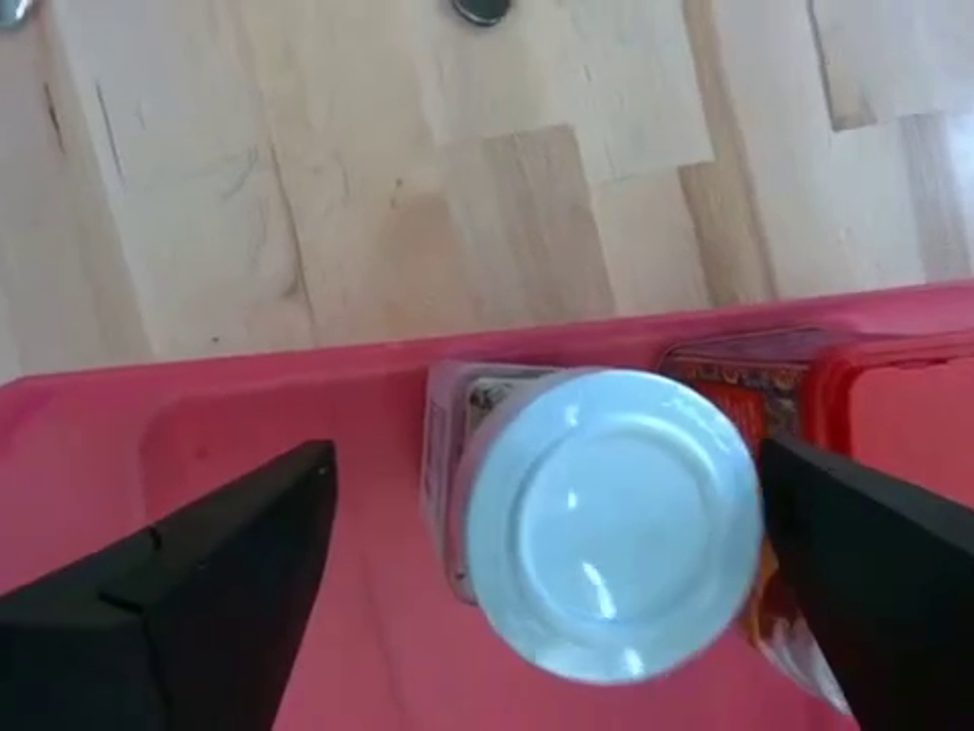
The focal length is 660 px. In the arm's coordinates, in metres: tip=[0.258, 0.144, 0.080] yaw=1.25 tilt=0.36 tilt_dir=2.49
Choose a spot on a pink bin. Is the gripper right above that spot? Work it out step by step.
Pink bin: at (82, 449)
Where the gripper would land: (563, 473)
Gap right in the image ≈ -0.114 m
Gap up in the image ≈ -0.008 m (measured in the arm's xy plane; from this camera angle, the point appears above the landing spot)
Image right, in the arm's axes = (cos(yaw), sin(yaw)) = (cos(1.25), sin(1.25)) = (0.315, 0.949)
Image up, in the arm's axes = (-sin(yaw), cos(yaw)) = (-0.949, 0.315)
Move = gap right × image right + gap up × image up = -0.114 × (0.315, 0.949) + (-0.008) × (-0.949, 0.315) = (-0.028, -0.111) m
New position = tip + move = (0.258, 0.144) + (-0.028, -0.111) = (0.230, 0.033) m
Length of the move = √((-0.028)² + (-0.111)²) = 0.114 m
Lined up (within 0.02 m)? 0.114 ≥ 0.02, so no
